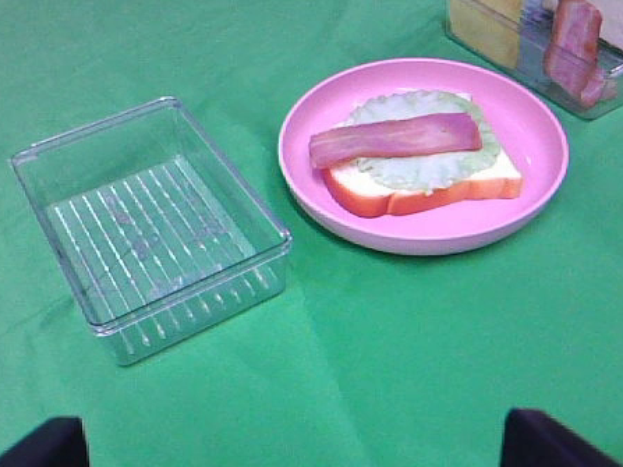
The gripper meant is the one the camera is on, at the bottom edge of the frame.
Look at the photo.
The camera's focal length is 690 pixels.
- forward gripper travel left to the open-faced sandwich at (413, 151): 40.3 cm
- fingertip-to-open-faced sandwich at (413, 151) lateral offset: right 9.6 cm
